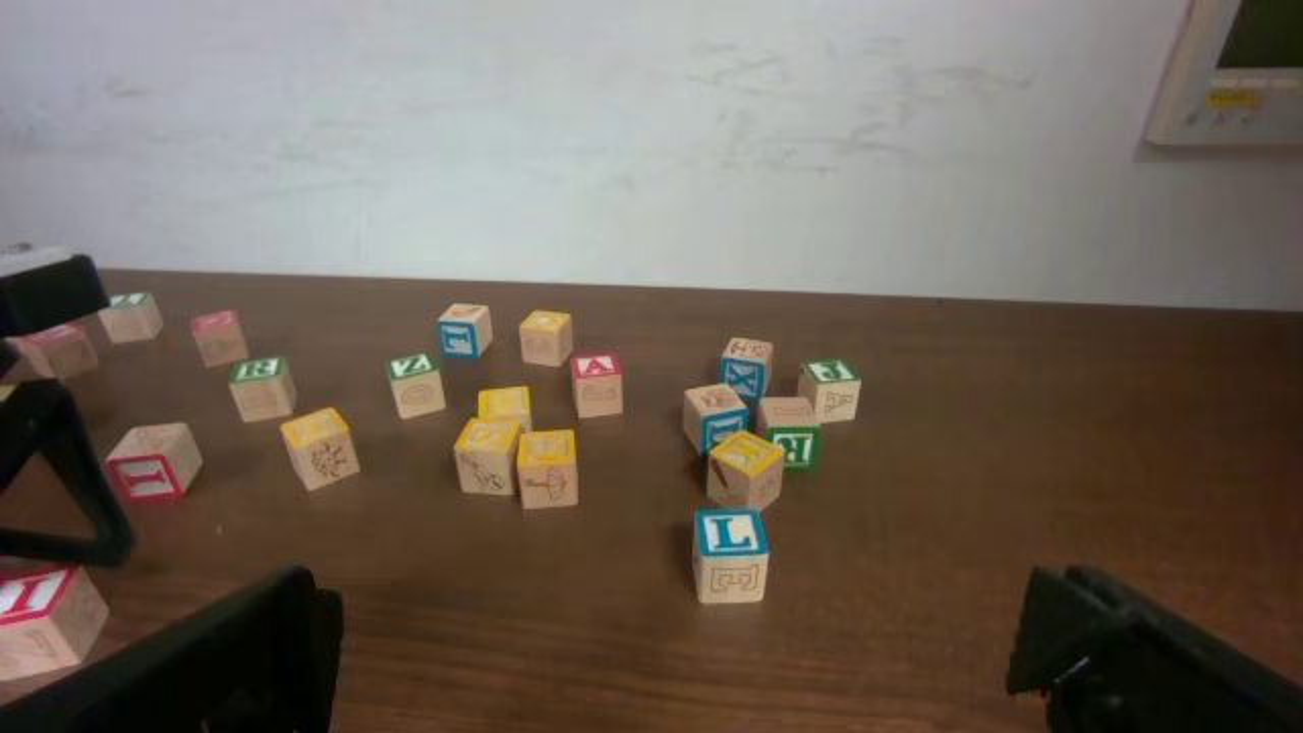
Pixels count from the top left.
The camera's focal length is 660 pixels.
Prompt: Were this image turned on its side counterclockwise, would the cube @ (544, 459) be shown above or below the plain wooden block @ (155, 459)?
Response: above

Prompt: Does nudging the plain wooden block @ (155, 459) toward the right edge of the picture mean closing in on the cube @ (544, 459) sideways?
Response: yes

